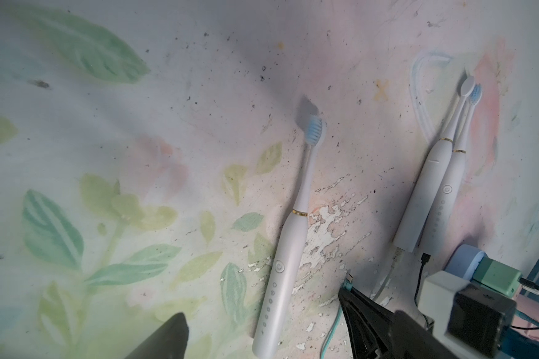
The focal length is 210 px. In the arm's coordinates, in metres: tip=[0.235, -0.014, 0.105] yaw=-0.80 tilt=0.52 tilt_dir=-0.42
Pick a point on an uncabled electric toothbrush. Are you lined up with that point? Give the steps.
Uncabled electric toothbrush: at (294, 232)
Where the gripper would land: (236, 232)
Gap right in the picture ≈ 0.044 m
Gap up in the picture ≈ -0.002 m
Picture right, in the arm's axes = (cos(yaw), sin(yaw)) = (cos(-0.80), sin(-0.80)) = (0.697, -0.717)
Picture up, in the arm's axes = (-sin(yaw), cos(yaw)) = (0.717, 0.697)
Move = gap right · picture right + gap up · picture up = 0.044 · (0.697, -0.717) + (-0.002) · (0.717, 0.697) = (0.029, -0.033) m
New position = tip + move = (0.235, -0.014) + (0.029, -0.033) = (0.264, -0.047) m
Distance to move = √(0.029² + (-0.033)²) = 0.044 m
Lined up (within 0.02 m)? 0.044 ≥ 0.02, so no
